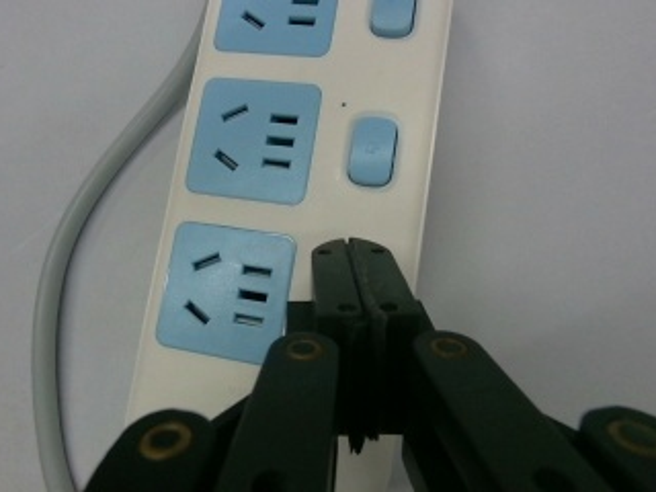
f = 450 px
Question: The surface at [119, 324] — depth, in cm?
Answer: 15.0 cm.

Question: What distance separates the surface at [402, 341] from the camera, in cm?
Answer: 7.6 cm.

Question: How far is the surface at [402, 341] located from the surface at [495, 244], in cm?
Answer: 7.4 cm.

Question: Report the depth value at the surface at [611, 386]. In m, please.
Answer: 0.128 m.

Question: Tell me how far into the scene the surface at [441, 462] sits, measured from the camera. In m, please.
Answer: 0.066 m.

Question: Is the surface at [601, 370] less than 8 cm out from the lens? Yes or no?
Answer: No.

